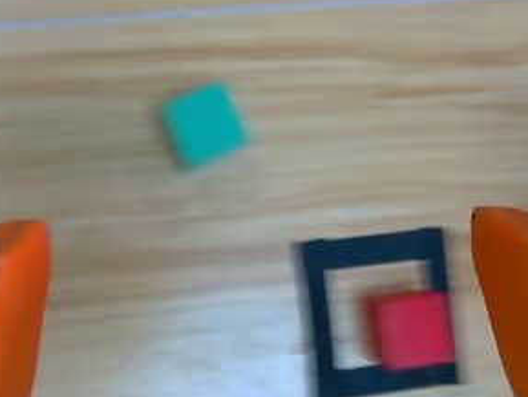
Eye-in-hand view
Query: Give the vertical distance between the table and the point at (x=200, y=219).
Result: Its height is 0.0 centimetres.
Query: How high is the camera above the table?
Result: It's 45.2 centimetres up.
